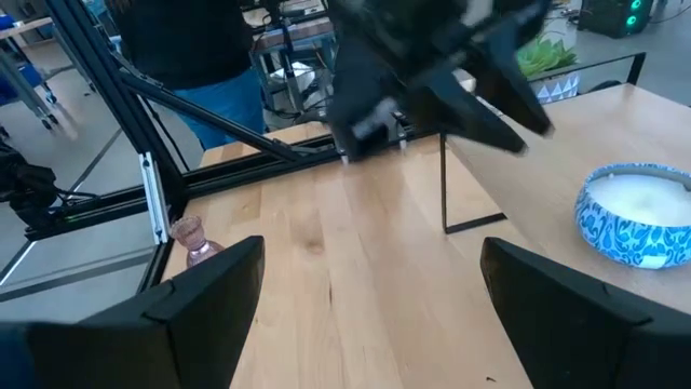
<question>Suppose you drive the end effector forward by 2.6 cm. Would you still come up short of the blue-patterned candle holder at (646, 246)?
A. Yes
B. No</question>
<answer>A. Yes</answer>
<question>I need to center on the blue-patterned candle holder. Shift left or right?
A. left
B. right</question>
<answer>B. right</answer>
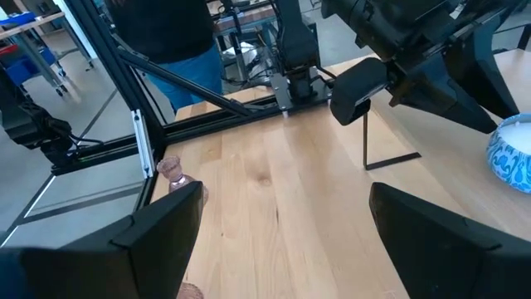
<question>Suppose you drive the end effector forward by 17 cm. Would you still come up short of the blue-patterned candle holder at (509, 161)?
A. No
B. Yes</question>
<answer>A. No</answer>
<question>I need to center on the blue-patterned candle holder. Shift left or right?
A. right
B. left</question>
<answer>A. right</answer>
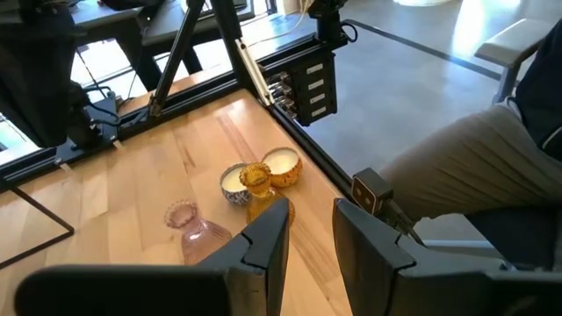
<question>Suppose you drive the end effector forward by 20 cm. Would you still come up short of the blue-patterned tin candle holder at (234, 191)?
A. No
B. Yes</question>
<answer>B. Yes</answer>
<question>I need to center on the blue-patterned tin candle holder. Shift left or right?
A. left
B. right</question>
<answer>A. left</answer>
